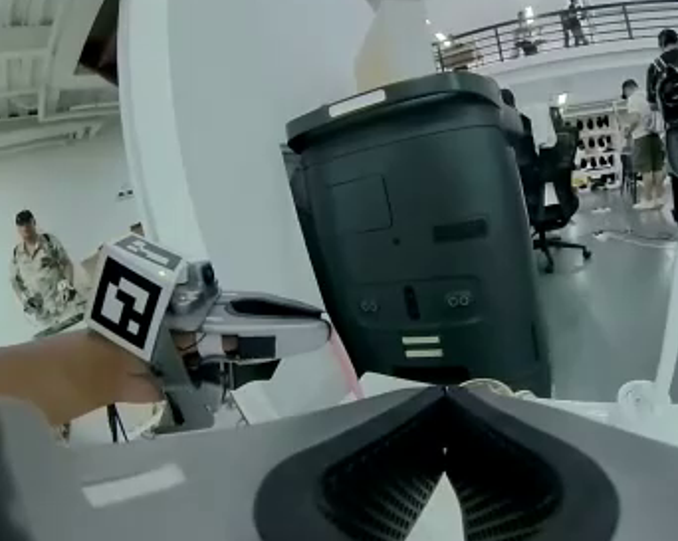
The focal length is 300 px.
Input: Give me the range from the camera to the spot at 667,218.
Output: 1.69 m.
Input: From the camera, how far is the spot at 605,286?
Output: The depth is 1.34 m.
Input: Quick one: depth of the spot at 409,159?
Output: About 0.59 m.
Input: What's the distance from my viewpoint to the spot at 603,86?
Output: It's roughly 3.12 m from the lens.
Input: Judging from the image, how far is the spot at 605,286 from the spot at 385,58?
Output: Straight line: 1.94 m.
